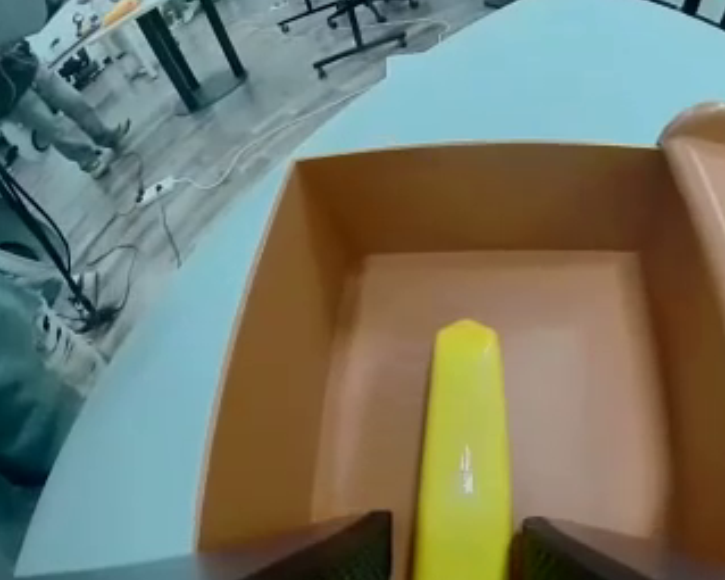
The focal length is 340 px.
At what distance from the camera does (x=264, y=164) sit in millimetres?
1596

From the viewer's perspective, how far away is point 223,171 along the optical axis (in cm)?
167.6

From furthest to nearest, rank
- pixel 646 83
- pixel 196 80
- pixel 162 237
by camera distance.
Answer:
pixel 196 80 → pixel 162 237 → pixel 646 83

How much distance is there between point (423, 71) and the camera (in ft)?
0.81

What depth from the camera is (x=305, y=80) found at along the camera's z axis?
1938 mm

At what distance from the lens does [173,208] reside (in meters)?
1.67

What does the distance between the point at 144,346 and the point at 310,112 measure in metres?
1.80

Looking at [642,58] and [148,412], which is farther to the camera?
[642,58]

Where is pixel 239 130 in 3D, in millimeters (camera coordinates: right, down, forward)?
(-667, -838, 1844)

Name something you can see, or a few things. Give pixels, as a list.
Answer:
- yellow utility knife [462,462]
- open orange box [262,392]

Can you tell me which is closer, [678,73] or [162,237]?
[678,73]

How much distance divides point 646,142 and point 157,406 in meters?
0.30

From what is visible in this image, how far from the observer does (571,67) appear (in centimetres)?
21.7

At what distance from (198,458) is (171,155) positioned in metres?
2.29

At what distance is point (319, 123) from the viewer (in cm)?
164.3

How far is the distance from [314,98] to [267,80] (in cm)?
55.9

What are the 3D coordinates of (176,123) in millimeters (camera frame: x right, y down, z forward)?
(-1252, -1095, 2226)

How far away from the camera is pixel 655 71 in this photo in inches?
7.93
